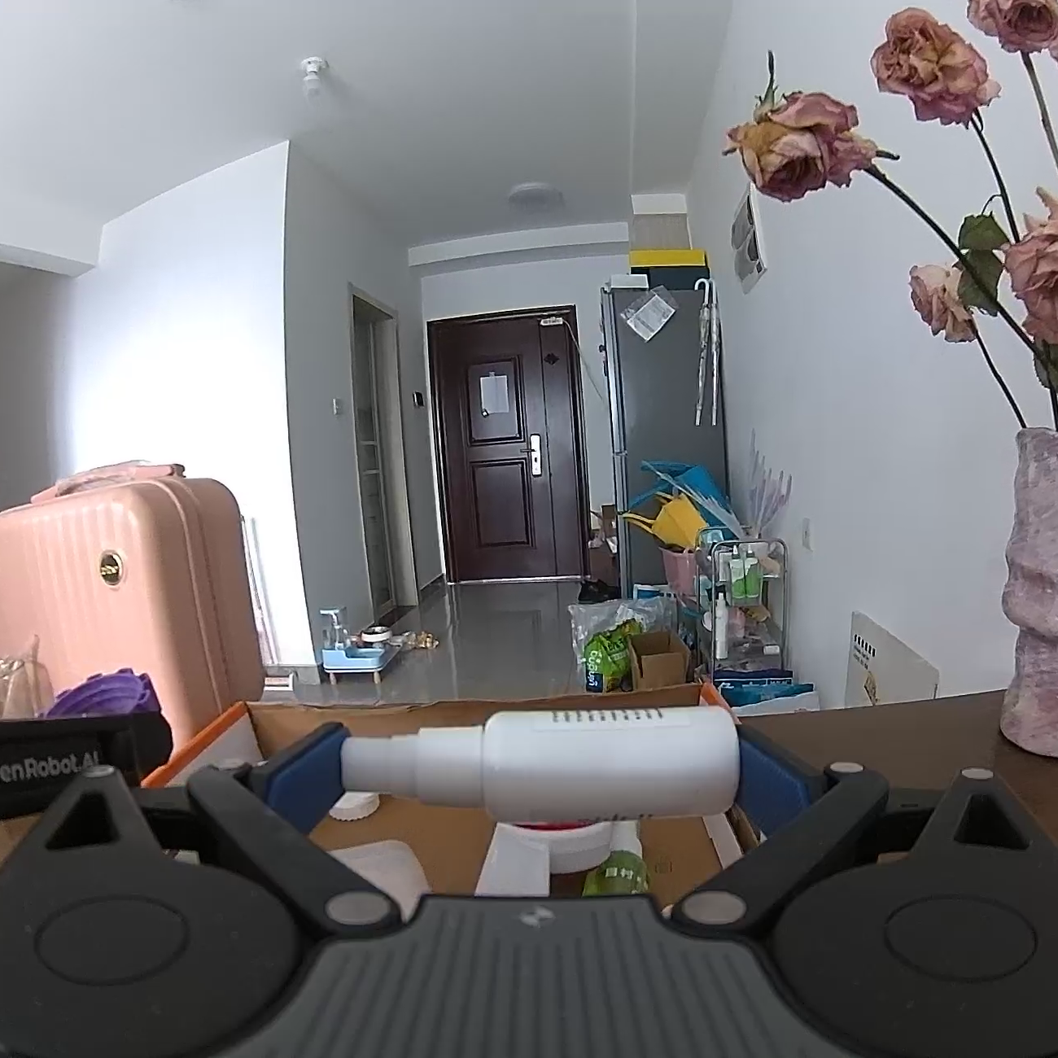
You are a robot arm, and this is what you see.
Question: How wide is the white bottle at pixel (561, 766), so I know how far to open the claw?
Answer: 2.4cm

